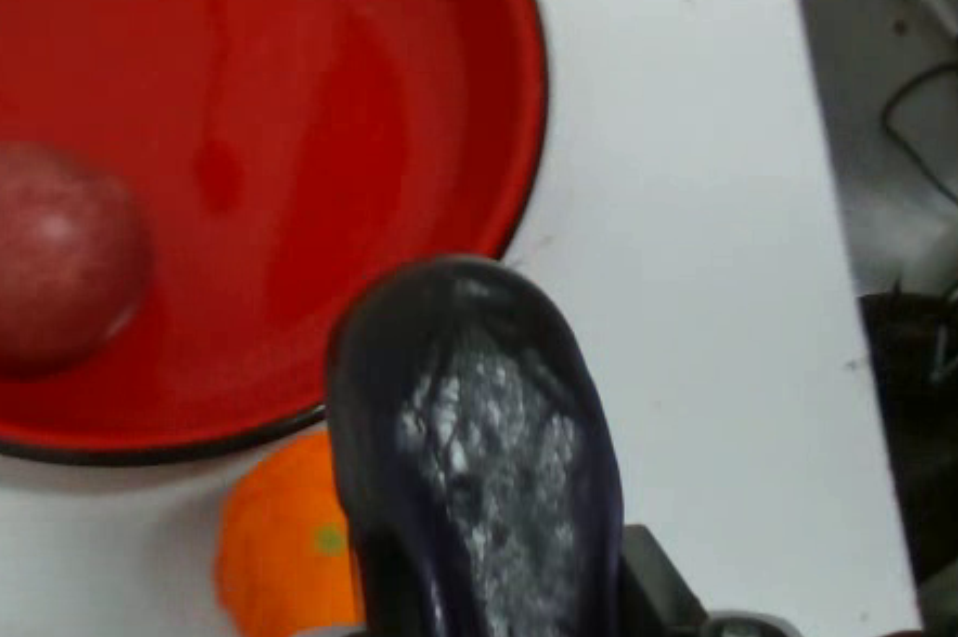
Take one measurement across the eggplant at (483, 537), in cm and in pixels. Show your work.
True size ≈ 3.7 cm
Opposite edges: (355, 553), (624, 520)
Size in pixels = √((624 - 355)² + (553 - 520)²) = 271 px
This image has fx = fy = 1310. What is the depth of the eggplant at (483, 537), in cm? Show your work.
Distance from the camera = focal length × true size / size in pixels = 1310 × 3.7 / 271 = 17.9 cm
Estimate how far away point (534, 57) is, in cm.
38.2
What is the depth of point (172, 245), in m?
0.387
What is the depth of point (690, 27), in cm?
42.8
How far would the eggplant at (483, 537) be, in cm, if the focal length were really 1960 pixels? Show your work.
Distance from the camera = focal length × true size / size in pixels = 1960 × 3.7 / 271 = 26.8 cm
